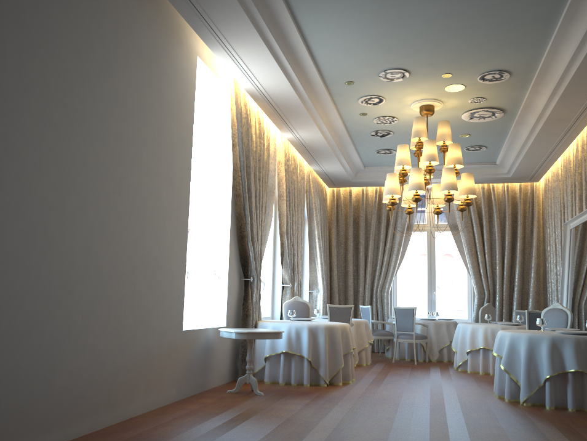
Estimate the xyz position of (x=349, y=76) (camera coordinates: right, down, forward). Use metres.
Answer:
(0.80, -2.04, 7.80)

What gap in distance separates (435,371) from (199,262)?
4755mm

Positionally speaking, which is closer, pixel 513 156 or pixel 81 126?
pixel 81 126

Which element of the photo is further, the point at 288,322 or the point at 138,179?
the point at 288,322

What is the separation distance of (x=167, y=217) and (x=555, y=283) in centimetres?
896

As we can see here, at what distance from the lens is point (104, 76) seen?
15.5ft

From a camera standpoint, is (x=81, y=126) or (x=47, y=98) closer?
(x=47, y=98)

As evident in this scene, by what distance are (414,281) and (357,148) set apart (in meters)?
9.78

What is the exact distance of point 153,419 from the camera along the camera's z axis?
505 centimetres

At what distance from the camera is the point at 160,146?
5699 mm

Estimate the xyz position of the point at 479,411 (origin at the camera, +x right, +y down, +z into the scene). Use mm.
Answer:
(2024, 2079, 5969)

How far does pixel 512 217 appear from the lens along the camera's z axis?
12992mm

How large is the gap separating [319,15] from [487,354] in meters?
6.42

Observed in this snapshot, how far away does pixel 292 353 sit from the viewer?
24.4 feet

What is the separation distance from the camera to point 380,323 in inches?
515

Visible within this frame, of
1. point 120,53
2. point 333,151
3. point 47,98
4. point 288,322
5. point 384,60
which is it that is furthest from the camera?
point 333,151

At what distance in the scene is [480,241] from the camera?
12.9 meters

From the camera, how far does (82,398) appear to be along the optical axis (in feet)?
14.3

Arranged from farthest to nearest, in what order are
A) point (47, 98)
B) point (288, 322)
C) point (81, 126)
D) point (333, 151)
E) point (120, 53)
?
point (333, 151)
point (288, 322)
point (120, 53)
point (81, 126)
point (47, 98)

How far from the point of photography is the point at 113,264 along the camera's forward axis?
482cm

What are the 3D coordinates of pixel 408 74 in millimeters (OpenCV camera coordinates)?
(1598, -2026, 7614)

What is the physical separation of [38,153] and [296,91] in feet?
14.8

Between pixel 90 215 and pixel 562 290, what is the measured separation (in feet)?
26.6
